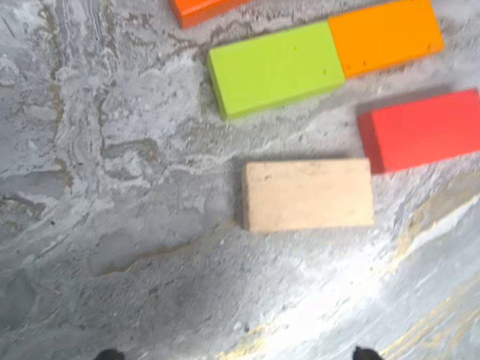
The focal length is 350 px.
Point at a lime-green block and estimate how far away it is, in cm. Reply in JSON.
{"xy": [274, 71], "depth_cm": 16.3}
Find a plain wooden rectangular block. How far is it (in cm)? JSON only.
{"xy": [308, 195], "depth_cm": 16.1}
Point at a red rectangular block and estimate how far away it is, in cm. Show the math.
Pixel: (425, 129)
Endpoints: (416, 99), (432, 163)
Size in the image = √((432 − 416)² + (163 − 99)²) = 66 px
Actual size ≈ 3.0 cm
Depth = focal length × actual size / size in the image = 350 × 3.0 / 66 = 15.9 cm
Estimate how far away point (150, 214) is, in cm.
16.2
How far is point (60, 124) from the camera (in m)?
0.160
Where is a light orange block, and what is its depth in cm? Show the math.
Pixel: (386, 35)
Endpoints: (379, 5), (395, 66)
Size in the image = √((395 − 379)² + (66 − 5)²) = 63 px
Actual size ≈ 3.0 cm
Depth = focal length × actual size / size in the image = 350 × 3.0 / 63 = 16.7 cm
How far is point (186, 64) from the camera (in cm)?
17.1
